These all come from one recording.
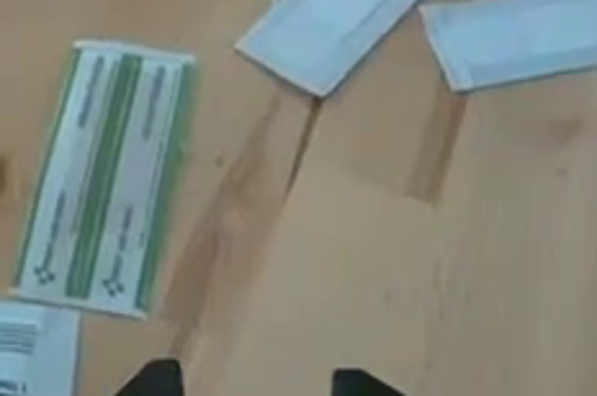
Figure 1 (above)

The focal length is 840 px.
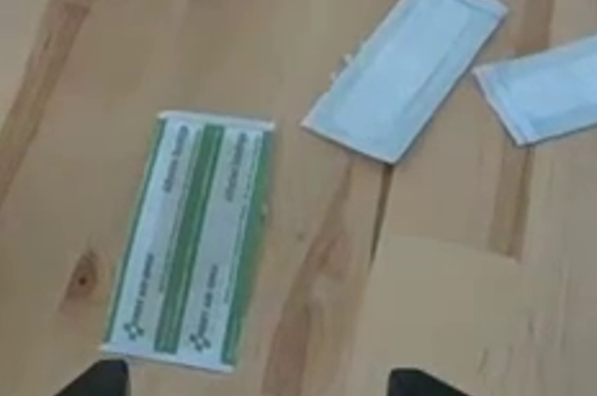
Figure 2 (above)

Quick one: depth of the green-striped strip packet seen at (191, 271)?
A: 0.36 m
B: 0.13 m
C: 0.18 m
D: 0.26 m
D

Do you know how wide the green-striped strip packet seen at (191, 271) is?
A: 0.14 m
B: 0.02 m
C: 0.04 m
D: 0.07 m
C

